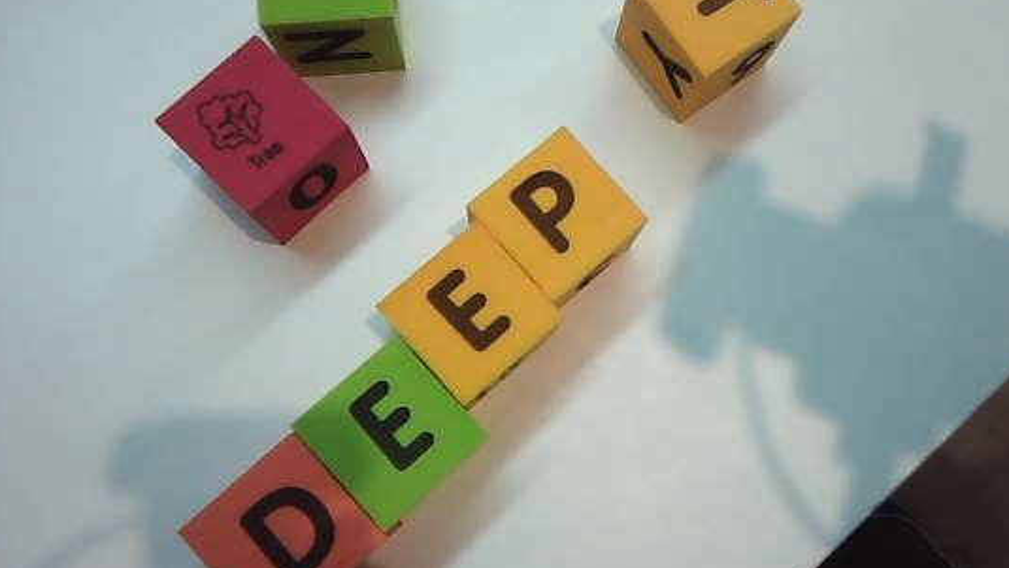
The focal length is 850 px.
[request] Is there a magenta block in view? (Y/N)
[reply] Y
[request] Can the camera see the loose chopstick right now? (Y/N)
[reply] N
